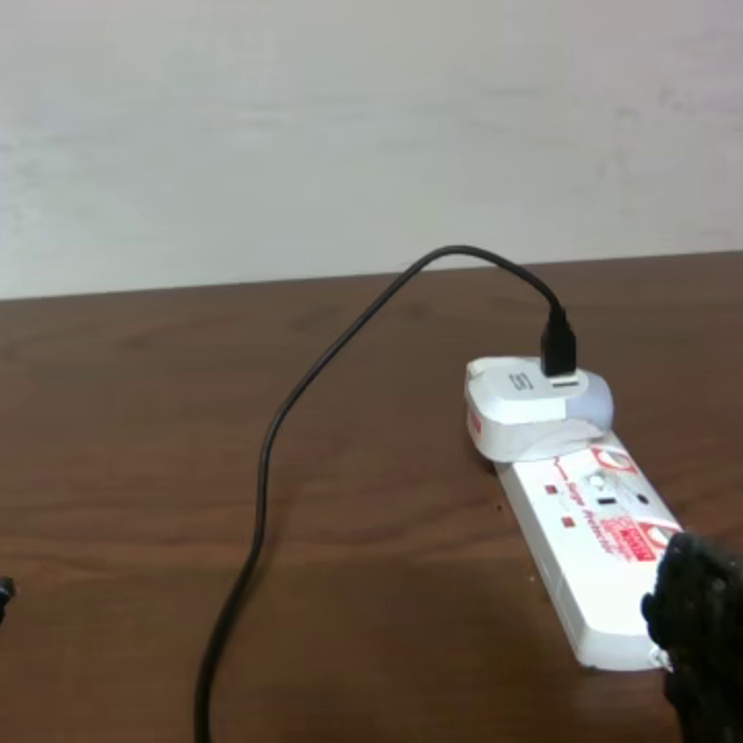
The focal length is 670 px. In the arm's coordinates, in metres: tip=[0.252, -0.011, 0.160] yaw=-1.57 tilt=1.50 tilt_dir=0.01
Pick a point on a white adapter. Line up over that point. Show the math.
White adapter: pixel (597, 519)
Where the gripper would land: below the image
Offset right in the image ≈ 0.125 m
Offset up in the image ≈ 0.171 m
Image right, in the arm's axes = (cos(yaw), sin(yaw)) = (cos(-1.57), sin(-1.57)) = (0.001, -1.000)
Image up, in the arm's axes = (-sin(yaw), cos(yaw)) = (1.000, 0.001)
Move = offset right × image right + offset up × image up = 0.125 × (0.001, -1.000) + 0.171 × (1.000, 0.001) = (0.171, -0.125) m
Goal = tip + move = (0.252, -0.011) + (0.171, -0.125) = (0.423, -0.136) m
Distance to move = √(0.171² + (-0.125)²) = 0.212 m
Lined up before moving (within 0.02 m)? 0.212 ≥ 0.02, so no
